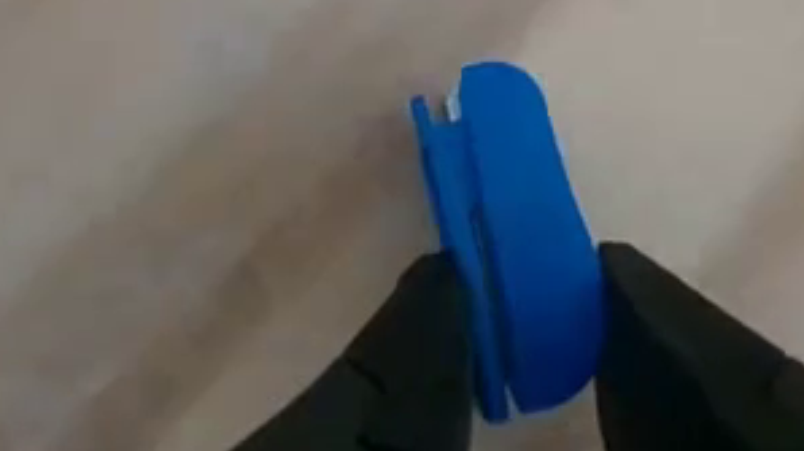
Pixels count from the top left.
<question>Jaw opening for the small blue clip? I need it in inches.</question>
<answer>Looks like 0.6 in.</answer>
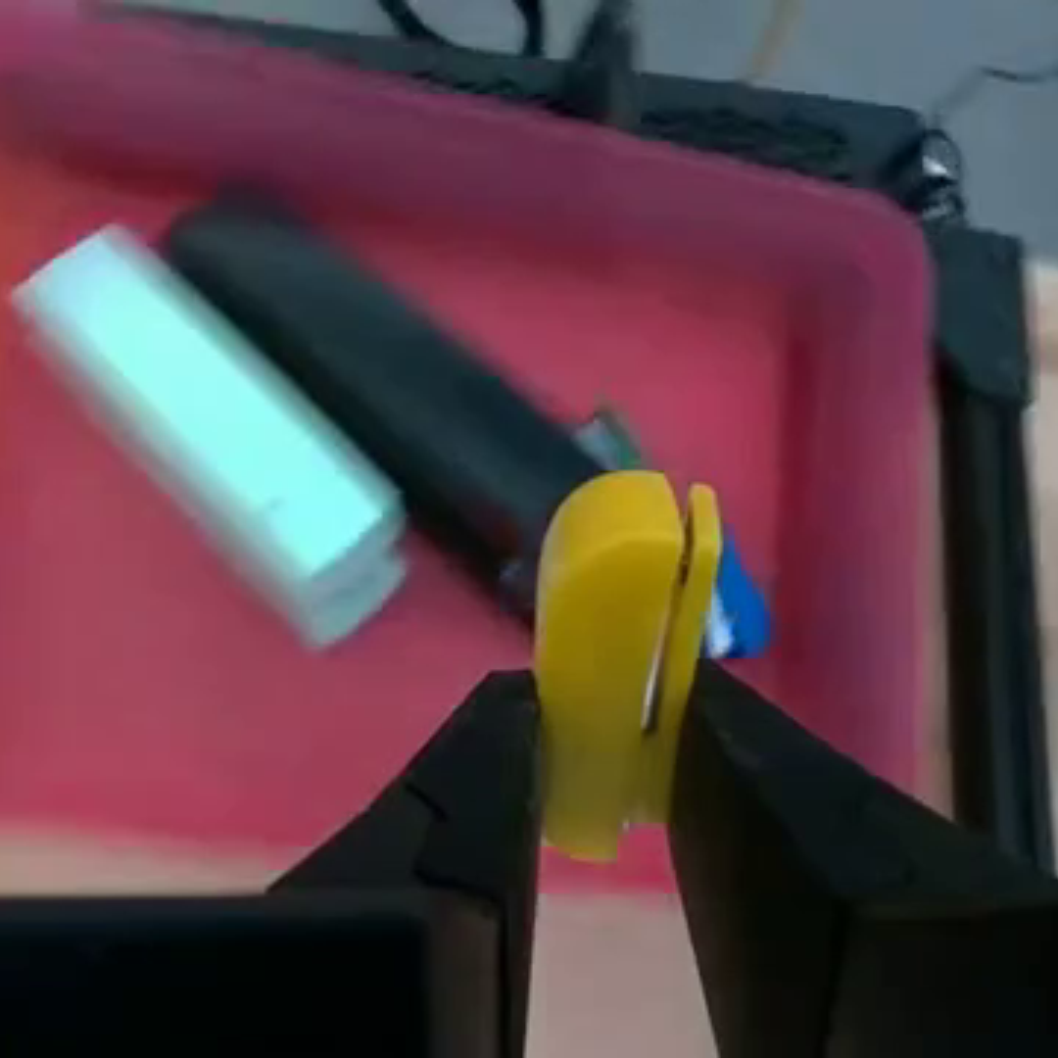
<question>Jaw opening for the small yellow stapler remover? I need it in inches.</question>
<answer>Looks like 0.6 in.</answer>
